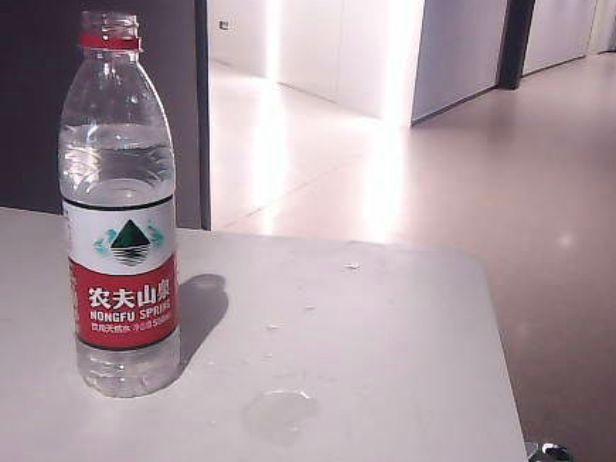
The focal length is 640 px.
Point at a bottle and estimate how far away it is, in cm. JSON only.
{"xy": [116, 163], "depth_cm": 35.1}
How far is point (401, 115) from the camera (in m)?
5.64
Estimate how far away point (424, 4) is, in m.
5.24
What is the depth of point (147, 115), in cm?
35.9
